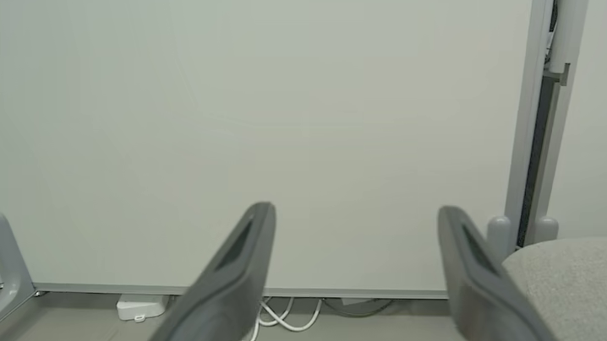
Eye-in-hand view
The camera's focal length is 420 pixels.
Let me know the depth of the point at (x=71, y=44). 71.7 cm.
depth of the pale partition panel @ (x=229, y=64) 68.1 cm.
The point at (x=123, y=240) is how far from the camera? 84.4 cm.
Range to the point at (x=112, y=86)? 73.0 cm.
